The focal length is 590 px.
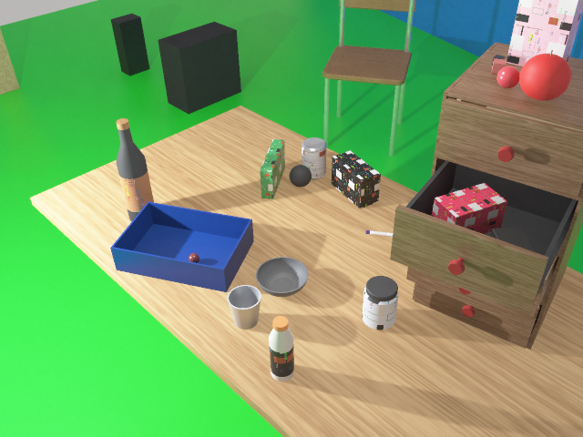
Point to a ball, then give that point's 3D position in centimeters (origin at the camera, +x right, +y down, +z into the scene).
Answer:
(300, 176), at (2.5, -12.4, 173.6)

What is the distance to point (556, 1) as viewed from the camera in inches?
41.70

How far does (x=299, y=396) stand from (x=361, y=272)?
39.6 centimetres

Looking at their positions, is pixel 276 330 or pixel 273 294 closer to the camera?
pixel 276 330

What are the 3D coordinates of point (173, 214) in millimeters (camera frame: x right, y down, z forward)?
(-320, -11, 1604)

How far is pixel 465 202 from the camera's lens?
1131 millimetres

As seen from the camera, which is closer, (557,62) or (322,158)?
(557,62)

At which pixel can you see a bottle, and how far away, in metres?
[132,172], 1.551 metres

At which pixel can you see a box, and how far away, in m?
(472, 208), 1.115 m

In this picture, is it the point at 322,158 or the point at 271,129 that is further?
the point at 271,129

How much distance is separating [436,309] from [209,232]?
63.5 cm

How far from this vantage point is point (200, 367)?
2200 mm

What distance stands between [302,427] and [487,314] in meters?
0.470

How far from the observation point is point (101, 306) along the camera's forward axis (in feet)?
8.063

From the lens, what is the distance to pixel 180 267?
1.426 meters

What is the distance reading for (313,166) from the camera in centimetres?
177.7

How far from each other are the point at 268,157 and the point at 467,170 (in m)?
0.656

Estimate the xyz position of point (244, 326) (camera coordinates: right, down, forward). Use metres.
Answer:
(-0.106, 0.243, 1.331)

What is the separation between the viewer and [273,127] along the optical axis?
6.813 ft

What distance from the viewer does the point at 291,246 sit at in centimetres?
156.6
